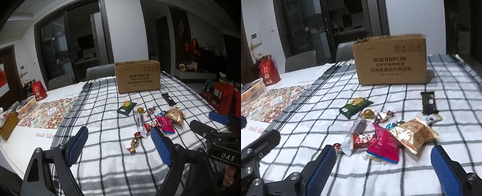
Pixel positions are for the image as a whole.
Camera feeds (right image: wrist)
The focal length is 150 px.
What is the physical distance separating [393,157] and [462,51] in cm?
363.4

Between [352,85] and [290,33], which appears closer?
[352,85]

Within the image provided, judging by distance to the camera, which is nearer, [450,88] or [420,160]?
[420,160]

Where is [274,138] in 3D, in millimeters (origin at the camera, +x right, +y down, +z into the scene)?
(-96, 41, 134)

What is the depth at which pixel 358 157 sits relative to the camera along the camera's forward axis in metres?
0.259

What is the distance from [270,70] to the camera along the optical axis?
2.871ft

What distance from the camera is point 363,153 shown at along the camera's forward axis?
0.264 metres

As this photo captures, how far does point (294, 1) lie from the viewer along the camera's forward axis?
62.14 inches

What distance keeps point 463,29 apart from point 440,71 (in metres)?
3.295

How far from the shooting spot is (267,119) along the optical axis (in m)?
0.484

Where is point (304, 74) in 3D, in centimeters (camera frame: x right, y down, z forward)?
(-37.0, -15.4, 88.9)

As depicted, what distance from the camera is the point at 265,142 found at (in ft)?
0.394

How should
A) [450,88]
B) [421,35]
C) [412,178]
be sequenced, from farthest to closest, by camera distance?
1. [421,35]
2. [450,88]
3. [412,178]

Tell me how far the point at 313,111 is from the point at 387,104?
0.229 m

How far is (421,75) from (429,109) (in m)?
0.146

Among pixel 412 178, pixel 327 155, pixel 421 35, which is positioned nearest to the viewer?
pixel 327 155

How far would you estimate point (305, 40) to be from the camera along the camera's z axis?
73.73 inches

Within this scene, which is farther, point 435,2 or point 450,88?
point 435,2

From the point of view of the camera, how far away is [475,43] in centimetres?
227.6

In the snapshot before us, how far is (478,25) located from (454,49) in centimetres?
97.3

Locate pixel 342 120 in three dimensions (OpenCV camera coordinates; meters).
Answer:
(-0.050, 0.058, 0.371)

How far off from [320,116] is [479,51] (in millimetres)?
3266

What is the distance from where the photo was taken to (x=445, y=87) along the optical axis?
1.311 feet
